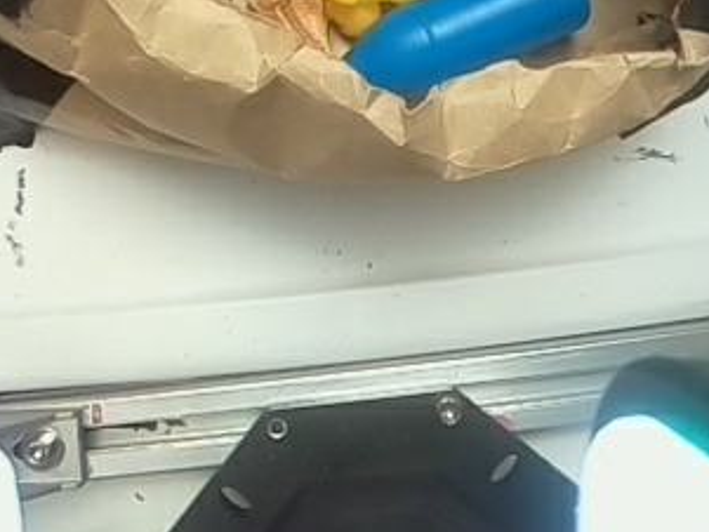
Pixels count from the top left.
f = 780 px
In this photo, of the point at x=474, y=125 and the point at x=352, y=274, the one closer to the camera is the point at x=474, y=125.
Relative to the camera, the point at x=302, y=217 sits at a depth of 28.2 cm.
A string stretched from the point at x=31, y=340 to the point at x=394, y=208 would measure 14.0 cm.
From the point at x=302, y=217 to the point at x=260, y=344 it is 4.8 cm.
